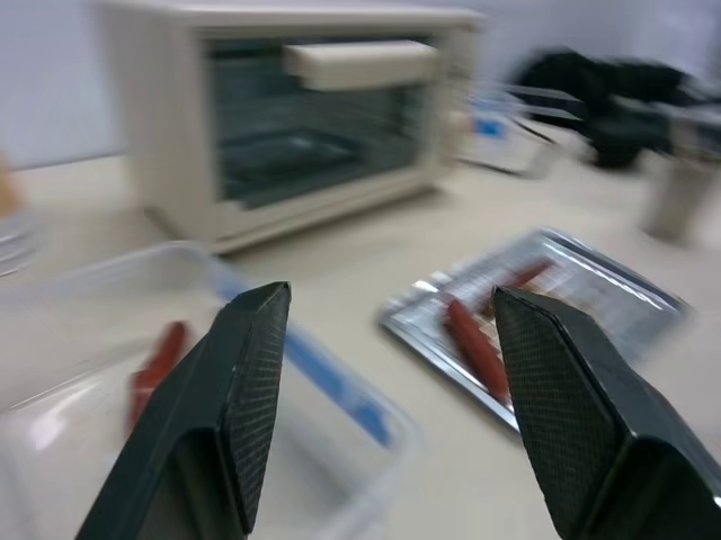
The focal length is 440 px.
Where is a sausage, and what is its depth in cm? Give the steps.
Position in the image: (474, 345)
Opposite edges: (465, 361), (490, 344)
Size in pixels = √((490 - 465)² + (361 - 344)²) = 30 px
Real size ≈ 2.0 cm
Depth = focal length × real size / size in pixels = 440 × 2.0 / 30 = 29.3 cm
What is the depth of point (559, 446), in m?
0.072
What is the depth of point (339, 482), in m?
0.213
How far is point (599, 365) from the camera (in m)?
0.066
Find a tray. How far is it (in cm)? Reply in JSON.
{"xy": [634, 312], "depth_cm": 35.9}
